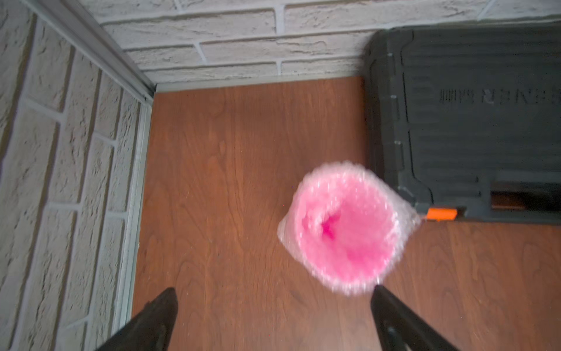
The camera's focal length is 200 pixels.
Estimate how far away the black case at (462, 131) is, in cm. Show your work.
Actual size ~ 27.8 cm
Opposite edges: (462, 26), (462, 217)
Apparent size = 217 - 26 = 191 px
Distance = focal length * actual size / apparent size = 200 * 27.8 / 191 = 29.1 cm
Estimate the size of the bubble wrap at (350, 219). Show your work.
Actual size ~ 9.1 cm
Opposite edges: (308, 270), (382, 181)
Apparent size = sqrt((382 - 308)**2 + (270 - 181)**2) = 116 px
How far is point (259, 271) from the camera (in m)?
0.323
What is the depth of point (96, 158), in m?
0.321
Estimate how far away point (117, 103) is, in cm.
36.7
